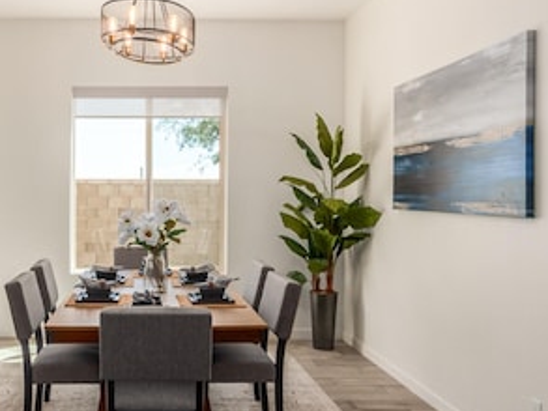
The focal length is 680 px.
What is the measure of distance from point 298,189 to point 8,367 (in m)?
2.71

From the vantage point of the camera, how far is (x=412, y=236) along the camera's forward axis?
15.6ft

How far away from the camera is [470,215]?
391 centimetres

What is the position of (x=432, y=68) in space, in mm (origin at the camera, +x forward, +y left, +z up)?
(4377, -949, 849)

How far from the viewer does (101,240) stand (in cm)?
604

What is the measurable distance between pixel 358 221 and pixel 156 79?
2155 mm

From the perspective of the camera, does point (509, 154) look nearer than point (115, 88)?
Yes

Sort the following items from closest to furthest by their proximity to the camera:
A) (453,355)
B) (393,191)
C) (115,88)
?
(453,355)
(393,191)
(115,88)

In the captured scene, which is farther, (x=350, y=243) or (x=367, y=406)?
(x=350, y=243)

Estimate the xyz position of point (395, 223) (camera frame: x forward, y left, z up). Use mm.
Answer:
(5082, -832, -117)

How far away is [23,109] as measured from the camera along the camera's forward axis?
18.9ft

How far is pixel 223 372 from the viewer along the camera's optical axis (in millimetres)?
3389

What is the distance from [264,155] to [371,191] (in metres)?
1.06

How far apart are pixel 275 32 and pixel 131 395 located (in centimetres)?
413

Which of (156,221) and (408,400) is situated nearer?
(156,221)

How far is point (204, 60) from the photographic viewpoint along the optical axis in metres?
6.06

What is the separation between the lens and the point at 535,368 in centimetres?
337

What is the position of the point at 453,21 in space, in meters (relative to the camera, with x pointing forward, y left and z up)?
(4.12, -1.01, 1.07)

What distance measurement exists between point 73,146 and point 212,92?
1.36m

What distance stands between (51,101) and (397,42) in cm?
296

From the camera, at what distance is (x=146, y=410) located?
2.78 metres

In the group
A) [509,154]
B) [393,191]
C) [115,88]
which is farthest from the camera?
[115,88]

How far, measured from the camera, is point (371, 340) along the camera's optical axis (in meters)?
5.60
